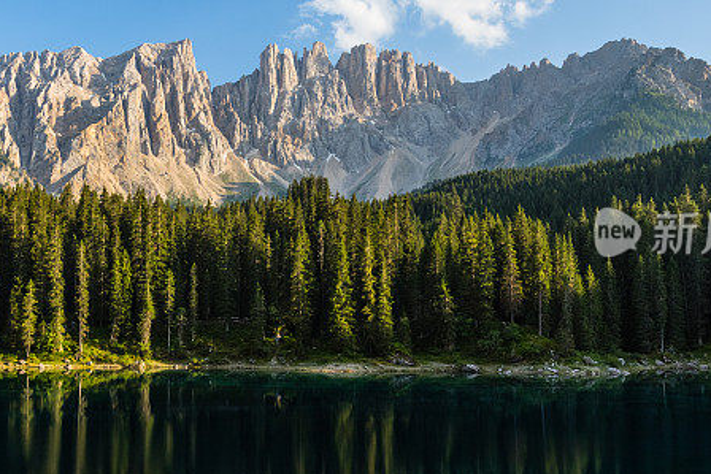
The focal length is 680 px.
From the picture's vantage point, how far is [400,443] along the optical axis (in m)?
49.4

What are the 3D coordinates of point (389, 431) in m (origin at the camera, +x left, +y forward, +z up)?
(-2.55, 53.21, -15.29)

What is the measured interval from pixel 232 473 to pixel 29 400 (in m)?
37.4

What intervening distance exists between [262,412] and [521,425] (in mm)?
22601

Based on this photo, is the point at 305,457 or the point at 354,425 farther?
the point at 354,425

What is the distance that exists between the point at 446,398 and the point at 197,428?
2940 centimetres

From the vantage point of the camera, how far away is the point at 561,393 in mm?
77459

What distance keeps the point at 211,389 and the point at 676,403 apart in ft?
163

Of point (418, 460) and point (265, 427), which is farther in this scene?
point (265, 427)

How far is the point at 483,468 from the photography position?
42.4 m

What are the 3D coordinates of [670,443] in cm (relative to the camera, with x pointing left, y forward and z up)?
(-2213, 4949, -1461)

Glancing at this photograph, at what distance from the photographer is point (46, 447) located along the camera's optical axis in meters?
44.5

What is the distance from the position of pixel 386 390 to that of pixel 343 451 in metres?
33.8

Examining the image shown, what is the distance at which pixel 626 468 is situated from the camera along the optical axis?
4223cm

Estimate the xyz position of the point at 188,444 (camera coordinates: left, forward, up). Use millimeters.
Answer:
(11975, 47427, -14810)

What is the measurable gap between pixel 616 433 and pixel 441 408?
17411 mm

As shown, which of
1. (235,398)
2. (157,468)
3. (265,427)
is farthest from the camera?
(235,398)

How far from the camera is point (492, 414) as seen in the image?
6217 cm

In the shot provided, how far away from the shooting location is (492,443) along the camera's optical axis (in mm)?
49686

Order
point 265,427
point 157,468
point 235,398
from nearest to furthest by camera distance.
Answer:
1. point 157,468
2. point 265,427
3. point 235,398

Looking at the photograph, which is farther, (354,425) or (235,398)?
(235,398)

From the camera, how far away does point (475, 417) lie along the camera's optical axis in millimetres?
60351

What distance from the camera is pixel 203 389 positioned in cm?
7883
